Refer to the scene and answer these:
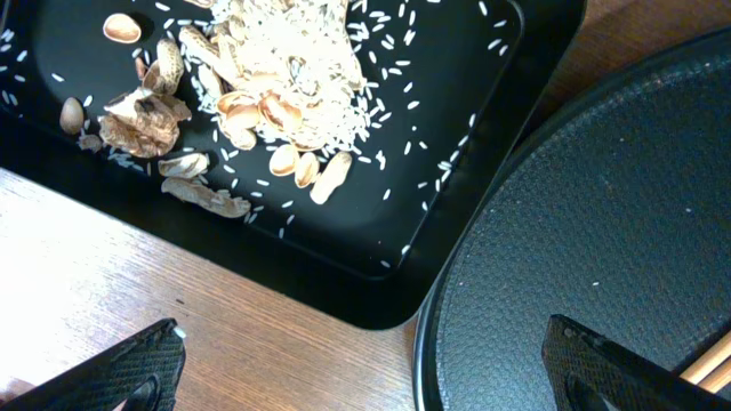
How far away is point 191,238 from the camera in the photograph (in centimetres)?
18.7

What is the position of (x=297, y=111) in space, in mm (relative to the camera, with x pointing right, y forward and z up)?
(-35, 189, 49)

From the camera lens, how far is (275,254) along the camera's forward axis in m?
0.209

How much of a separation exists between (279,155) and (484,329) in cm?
16.0

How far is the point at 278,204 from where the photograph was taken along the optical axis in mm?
212

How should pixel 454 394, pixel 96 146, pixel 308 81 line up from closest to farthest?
pixel 308 81
pixel 96 146
pixel 454 394

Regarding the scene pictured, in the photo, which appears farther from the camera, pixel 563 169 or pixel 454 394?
pixel 454 394

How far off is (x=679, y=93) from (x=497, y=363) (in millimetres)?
181

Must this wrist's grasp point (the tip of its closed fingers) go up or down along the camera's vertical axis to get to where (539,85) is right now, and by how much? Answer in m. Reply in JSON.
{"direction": "up", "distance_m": 0.086}

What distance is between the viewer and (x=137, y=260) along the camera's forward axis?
0.225m

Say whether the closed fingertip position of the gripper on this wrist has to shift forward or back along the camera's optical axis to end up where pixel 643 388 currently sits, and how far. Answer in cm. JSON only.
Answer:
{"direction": "back", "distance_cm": 3.3}

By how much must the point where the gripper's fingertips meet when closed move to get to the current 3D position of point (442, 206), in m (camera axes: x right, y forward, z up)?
(0.043, 0.109, 0.034)

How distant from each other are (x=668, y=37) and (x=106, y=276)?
34.4cm

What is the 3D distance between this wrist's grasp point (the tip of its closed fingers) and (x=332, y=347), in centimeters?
15.1

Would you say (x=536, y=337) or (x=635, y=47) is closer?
(x=635, y=47)

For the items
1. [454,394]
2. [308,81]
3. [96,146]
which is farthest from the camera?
[454,394]

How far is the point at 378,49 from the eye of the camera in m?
0.191

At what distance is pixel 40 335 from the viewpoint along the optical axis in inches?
9.46

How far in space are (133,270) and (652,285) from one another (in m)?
0.312

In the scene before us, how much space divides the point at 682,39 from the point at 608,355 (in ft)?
0.651

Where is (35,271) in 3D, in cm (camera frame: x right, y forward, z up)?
(-20.7, 23.0, -4.0)

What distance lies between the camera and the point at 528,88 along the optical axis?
0.168m

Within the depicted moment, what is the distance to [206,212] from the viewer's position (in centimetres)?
21.0

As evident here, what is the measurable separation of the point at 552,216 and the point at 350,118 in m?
0.125

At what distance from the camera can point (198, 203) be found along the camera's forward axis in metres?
0.209

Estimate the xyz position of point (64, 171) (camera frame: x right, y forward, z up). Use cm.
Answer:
(-15.5, 18.9, 1.8)

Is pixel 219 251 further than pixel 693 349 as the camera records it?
No
